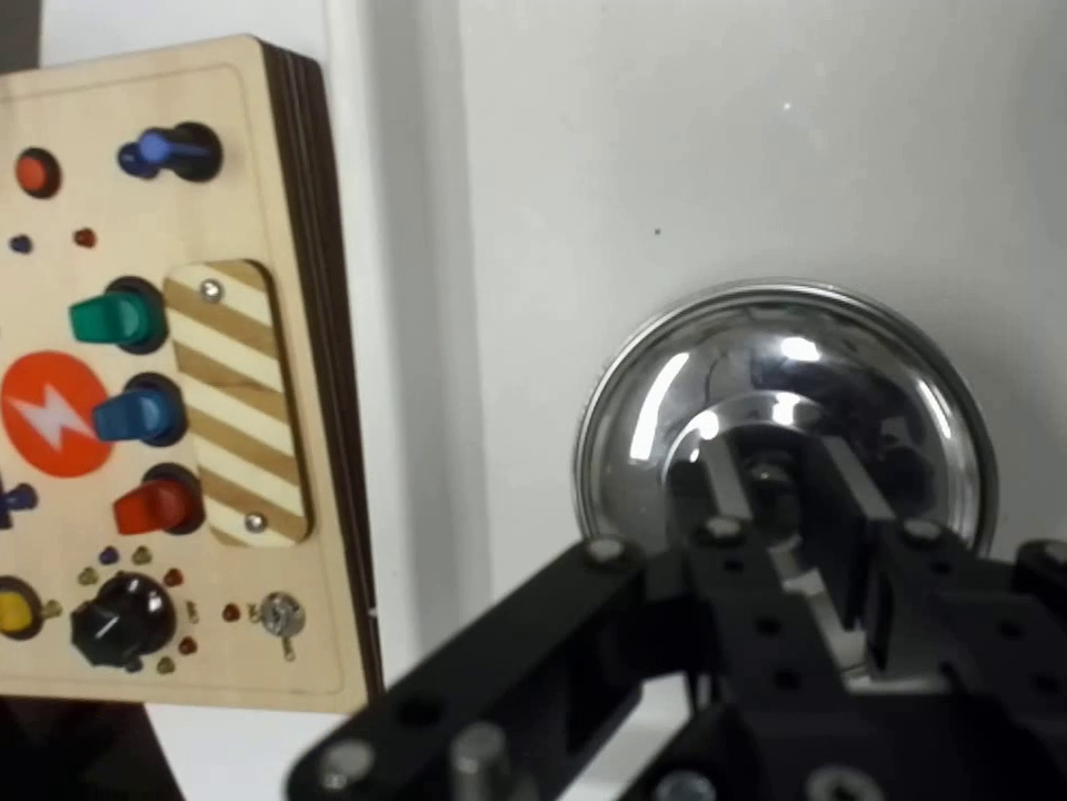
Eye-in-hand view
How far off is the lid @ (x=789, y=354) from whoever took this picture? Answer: Roughly 179 millimeters.
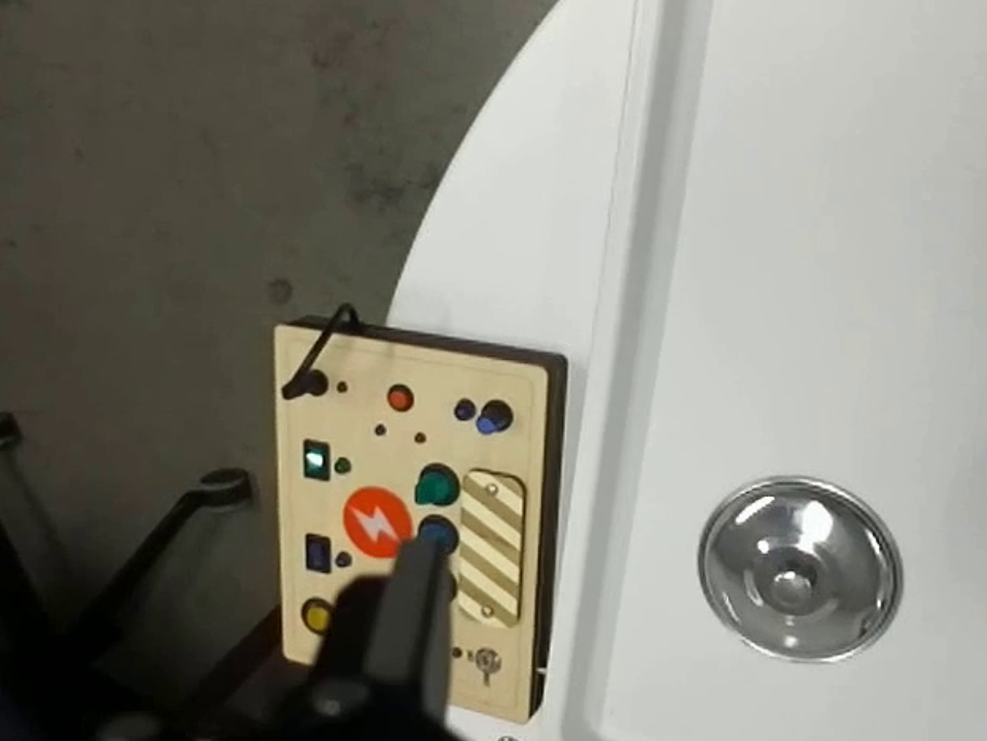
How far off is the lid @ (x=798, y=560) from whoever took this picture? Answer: Roughly 552 millimeters.
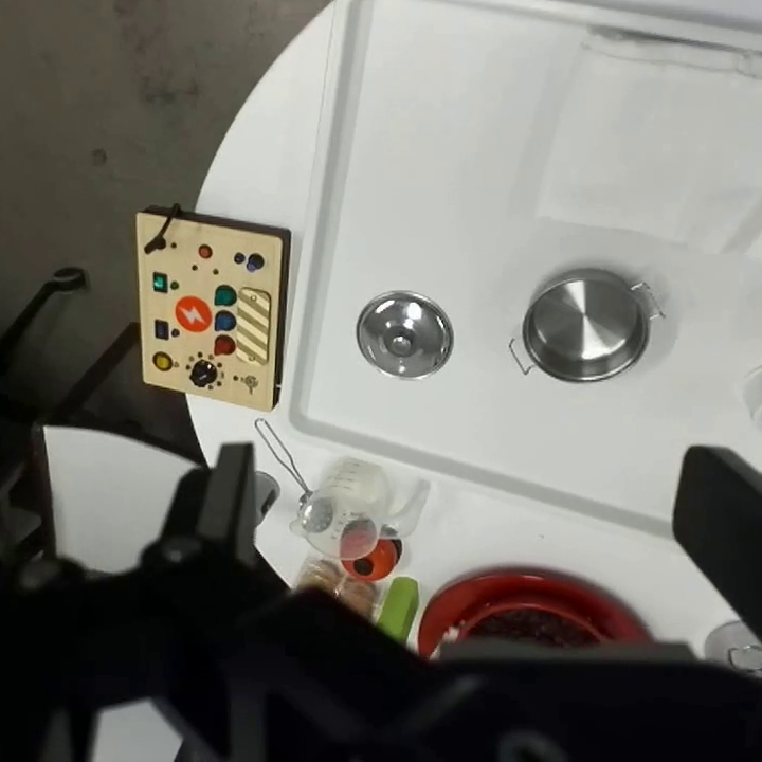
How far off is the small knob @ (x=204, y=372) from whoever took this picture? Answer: Roughly 823 millimeters.
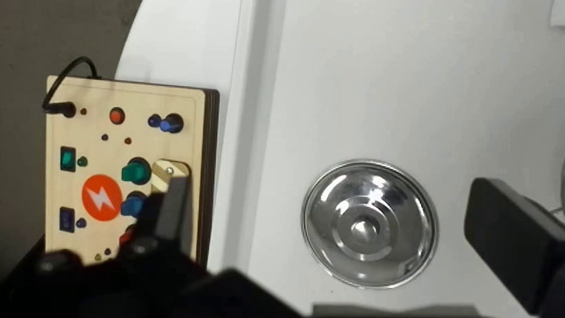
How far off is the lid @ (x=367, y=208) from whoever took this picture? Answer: Roughly 361 millimeters.
